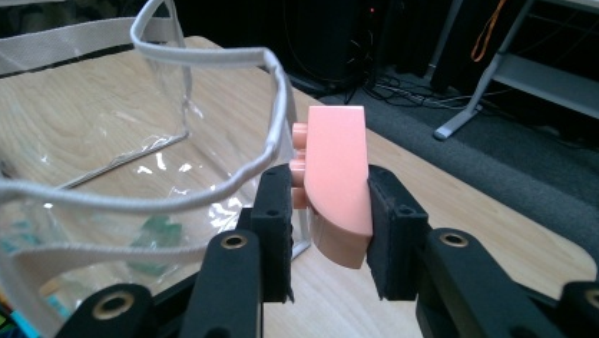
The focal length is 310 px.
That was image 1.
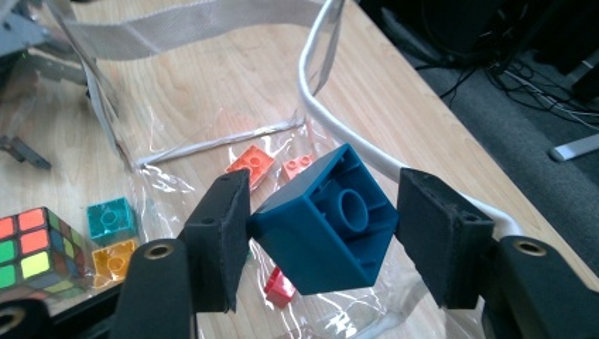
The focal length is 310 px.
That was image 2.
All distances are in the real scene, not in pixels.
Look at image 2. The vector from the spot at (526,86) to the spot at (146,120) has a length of 1.88 m.
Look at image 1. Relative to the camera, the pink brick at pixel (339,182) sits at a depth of 0.10 m.
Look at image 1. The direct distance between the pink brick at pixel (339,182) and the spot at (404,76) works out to 2.21 m.
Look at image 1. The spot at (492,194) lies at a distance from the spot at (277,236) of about 1.54 m.
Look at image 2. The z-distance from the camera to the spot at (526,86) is 1.59 m.
